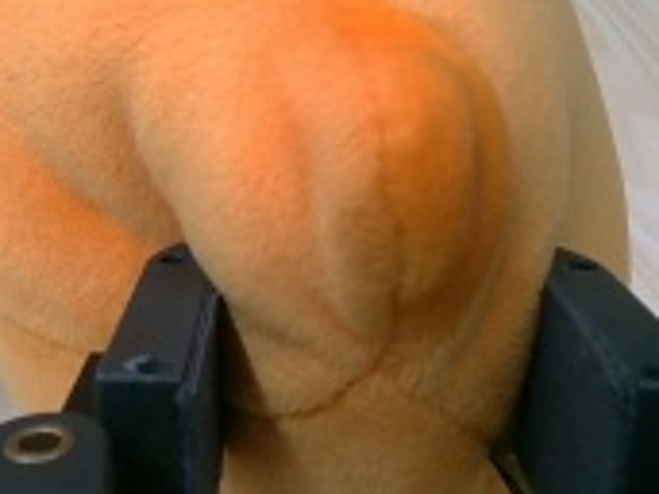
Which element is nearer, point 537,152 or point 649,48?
point 537,152

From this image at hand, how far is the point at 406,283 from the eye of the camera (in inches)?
3.18

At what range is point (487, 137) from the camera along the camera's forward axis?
8.3 cm

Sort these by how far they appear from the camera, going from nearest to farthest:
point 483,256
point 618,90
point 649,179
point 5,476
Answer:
point 5,476, point 483,256, point 649,179, point 618,90

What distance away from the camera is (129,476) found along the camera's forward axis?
72mm

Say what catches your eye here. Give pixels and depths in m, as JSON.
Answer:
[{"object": "ball", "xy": [240, 129], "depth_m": 0.078}]

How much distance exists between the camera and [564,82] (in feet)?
0.301

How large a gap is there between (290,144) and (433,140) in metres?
0.013

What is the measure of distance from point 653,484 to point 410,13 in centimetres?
4.8

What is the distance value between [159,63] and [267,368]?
0.033 m

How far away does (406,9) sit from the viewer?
82mm

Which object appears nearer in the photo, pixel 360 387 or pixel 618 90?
pixel 360 387

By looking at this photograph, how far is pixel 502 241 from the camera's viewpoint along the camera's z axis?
0.285 feet

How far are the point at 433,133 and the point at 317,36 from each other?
0.047 feet

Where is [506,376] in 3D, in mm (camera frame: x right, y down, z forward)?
(19, 14, 92)

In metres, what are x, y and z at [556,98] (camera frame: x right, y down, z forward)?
(0.024, -0.016, 0.089)

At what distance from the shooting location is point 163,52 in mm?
81

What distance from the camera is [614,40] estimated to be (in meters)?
0.268
